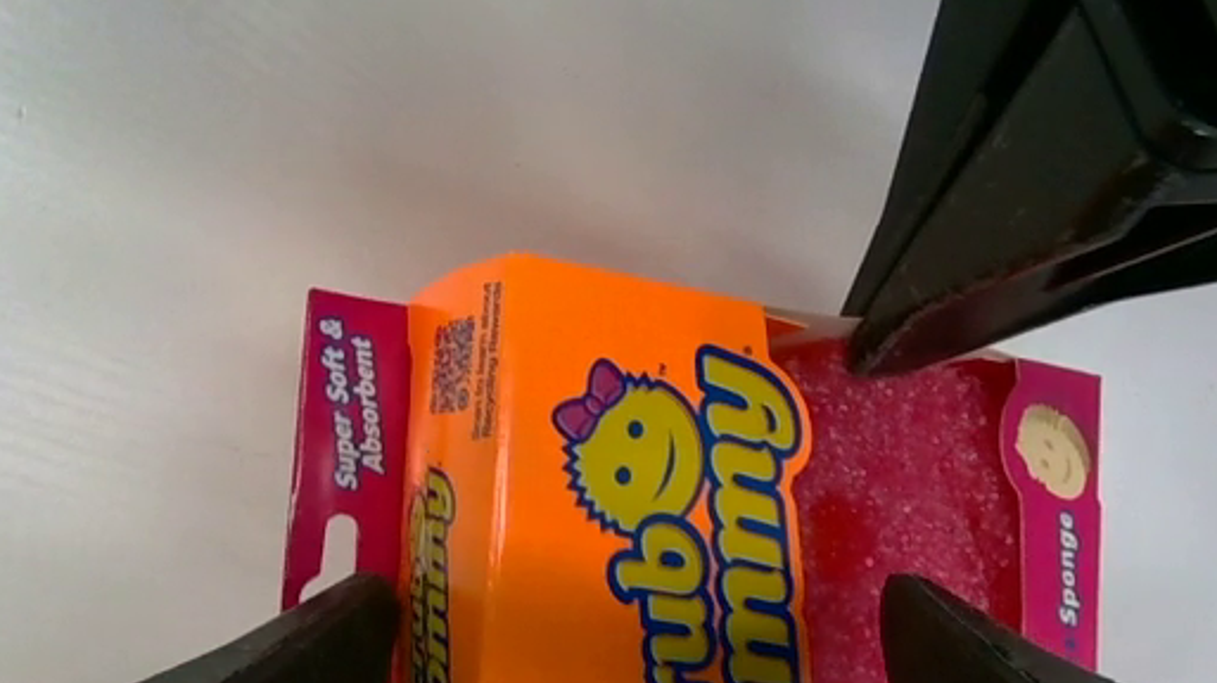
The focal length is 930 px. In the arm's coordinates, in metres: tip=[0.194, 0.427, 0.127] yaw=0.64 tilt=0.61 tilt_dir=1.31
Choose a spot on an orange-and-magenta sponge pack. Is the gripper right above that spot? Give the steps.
Orange-and-magenta sponge pack: at (634, 494)
Where the gripper would land: (633, 586)
Error right in the picture ≈ -0.003 m
Error up in the picture ≈ 0.021 m
Picture right, in the arm's axes = (cos(yaw), sin(yaw)) = (cos(0.64), sin(0.64)) = (0.802, 0.597)
Picture up, in the arm's axes = (-sin(yaw), cos(yaw)) = (-0.597, 0.802)
Move = error right × picture right + error up × picture up = -0.003 × (0.802, 0.597) + 0.021 × (-0.597, 0.802) = (-0.015, 0.015) m
Goal = tip + move = (0.194, 0.427) + (-0.015, 0.015) = (0.179, 0.442) m
Distance to move = √((-0.015)² + 0.015²) = 0.021 m
Lined up (within 0.02 m)? 0.021 ≥ 0.02, so no
